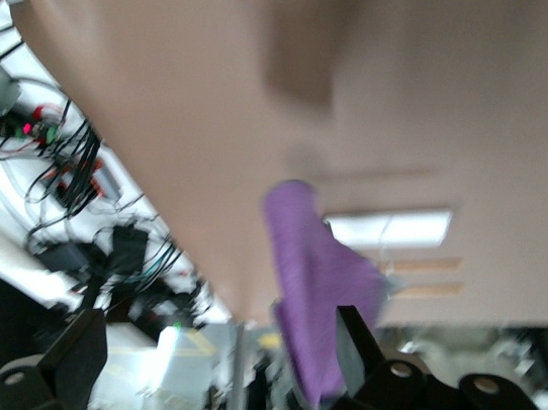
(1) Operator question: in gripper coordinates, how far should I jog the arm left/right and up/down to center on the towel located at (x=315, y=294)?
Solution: right 64 mm and down 53 mm
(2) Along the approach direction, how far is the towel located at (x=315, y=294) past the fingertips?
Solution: about 132 mm
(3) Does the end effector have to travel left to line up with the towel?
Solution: no
